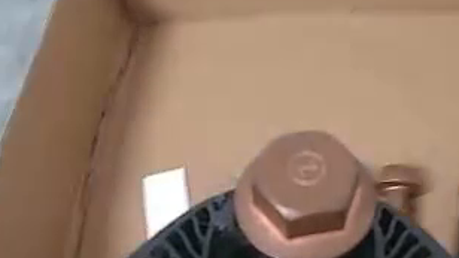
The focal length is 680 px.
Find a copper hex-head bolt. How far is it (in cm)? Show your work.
Location: (401, 182)
Edges: (379, 175), (419, 194)
Span in pixels = sqrt((419 - 379)^2 + (194 - 175)^2) = 44 px
Actual span: about 1.9 cm
Depth = focal length * actual span / span in pixels = 680 * 1.9 / 44 = 29.4 cm
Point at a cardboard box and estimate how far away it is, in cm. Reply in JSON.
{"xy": [201, 38], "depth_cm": 35.8}
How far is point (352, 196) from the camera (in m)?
0.112
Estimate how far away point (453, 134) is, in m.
0.311
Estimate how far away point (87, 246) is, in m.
0.298
